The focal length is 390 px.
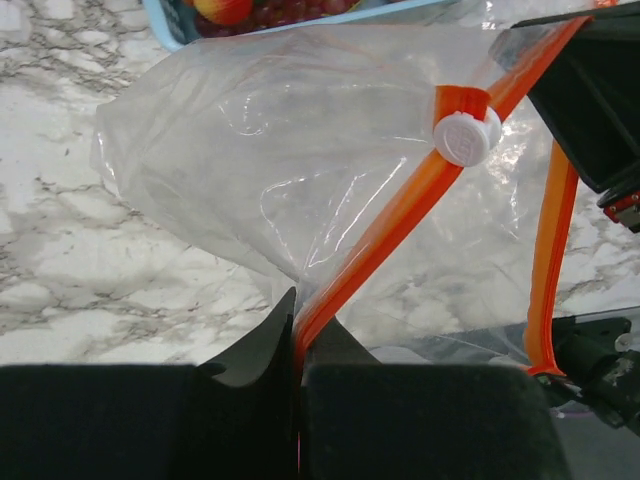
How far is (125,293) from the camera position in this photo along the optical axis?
0.395m

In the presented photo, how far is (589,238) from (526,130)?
179mm

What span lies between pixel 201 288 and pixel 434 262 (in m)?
0.264

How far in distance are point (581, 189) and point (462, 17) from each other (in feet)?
0.832

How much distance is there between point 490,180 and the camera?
0.444m

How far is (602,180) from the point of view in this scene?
6.19 inches

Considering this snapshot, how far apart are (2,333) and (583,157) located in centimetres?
49.3

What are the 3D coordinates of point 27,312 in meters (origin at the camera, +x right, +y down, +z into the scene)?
(-0.291, 0.066, 0.381)

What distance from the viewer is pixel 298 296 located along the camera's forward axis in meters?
0.129

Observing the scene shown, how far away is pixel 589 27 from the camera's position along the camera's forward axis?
0.142 m

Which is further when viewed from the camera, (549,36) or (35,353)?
(35,353)

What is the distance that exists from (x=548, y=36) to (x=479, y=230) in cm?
33.6

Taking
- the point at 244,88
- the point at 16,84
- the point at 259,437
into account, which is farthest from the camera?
the point at 16,84

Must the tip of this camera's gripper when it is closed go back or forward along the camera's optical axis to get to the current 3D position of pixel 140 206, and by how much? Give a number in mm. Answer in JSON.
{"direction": "forward", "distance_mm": 216}

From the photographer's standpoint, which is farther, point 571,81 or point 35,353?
point 35,353

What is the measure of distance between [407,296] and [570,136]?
0.323 meters

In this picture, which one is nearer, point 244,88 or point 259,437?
point 259,437

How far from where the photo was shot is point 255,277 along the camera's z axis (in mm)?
418

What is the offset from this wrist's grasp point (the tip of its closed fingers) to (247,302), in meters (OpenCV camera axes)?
(-0.076, 0.044, 0.277)

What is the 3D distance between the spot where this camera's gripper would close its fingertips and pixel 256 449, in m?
0.093

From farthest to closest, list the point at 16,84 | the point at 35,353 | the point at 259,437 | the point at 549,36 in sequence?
the point at 35,353
the point at 16,84
the point at 549,36
the point at 259,437

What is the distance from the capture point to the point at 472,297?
48.7cm

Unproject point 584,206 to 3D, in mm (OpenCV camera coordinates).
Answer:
(324, -48, 482)

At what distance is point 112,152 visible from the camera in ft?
1.136

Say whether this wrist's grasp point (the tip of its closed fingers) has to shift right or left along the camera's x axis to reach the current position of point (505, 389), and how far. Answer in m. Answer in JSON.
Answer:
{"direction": "right", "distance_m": 0.022}

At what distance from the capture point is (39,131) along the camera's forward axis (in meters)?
0.337

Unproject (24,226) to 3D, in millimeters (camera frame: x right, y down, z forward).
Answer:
(-276, -17, 357)
